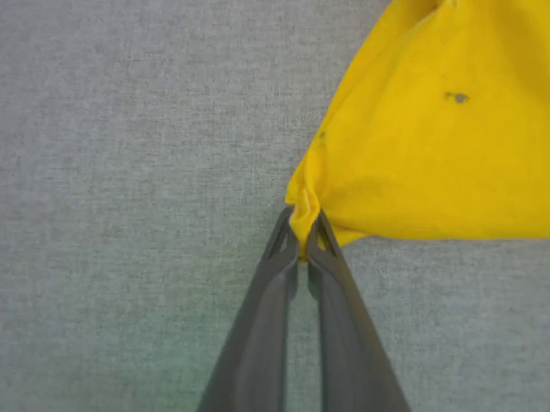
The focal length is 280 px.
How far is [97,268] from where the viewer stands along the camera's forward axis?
11.1 centimetres

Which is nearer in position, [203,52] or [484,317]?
[484,317]

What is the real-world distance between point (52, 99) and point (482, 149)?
0.581 feet

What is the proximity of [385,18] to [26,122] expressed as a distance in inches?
6.21

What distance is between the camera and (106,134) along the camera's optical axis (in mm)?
117

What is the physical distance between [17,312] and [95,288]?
0.031 meters

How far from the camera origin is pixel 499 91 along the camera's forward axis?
9.9 centimetres

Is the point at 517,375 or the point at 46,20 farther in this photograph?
the point at 46,20

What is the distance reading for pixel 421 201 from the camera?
98 millimetres

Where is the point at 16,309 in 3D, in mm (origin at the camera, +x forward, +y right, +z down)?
(109, -98, 40)

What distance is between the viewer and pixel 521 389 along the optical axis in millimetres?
91

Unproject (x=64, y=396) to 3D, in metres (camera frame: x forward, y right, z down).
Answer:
(0.106, -0.078, 0.071)

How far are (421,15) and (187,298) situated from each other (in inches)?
5.65

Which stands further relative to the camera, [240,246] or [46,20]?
[46,20]

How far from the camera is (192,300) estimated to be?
0.351 feet

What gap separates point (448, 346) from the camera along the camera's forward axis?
0.311 ft

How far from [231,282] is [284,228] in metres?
0.032

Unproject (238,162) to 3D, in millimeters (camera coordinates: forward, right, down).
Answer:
(111, -15, -17)

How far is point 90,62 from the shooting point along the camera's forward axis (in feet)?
0.403

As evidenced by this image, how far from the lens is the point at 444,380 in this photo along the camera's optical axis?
0.308 feet

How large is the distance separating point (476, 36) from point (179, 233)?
13.9 cm
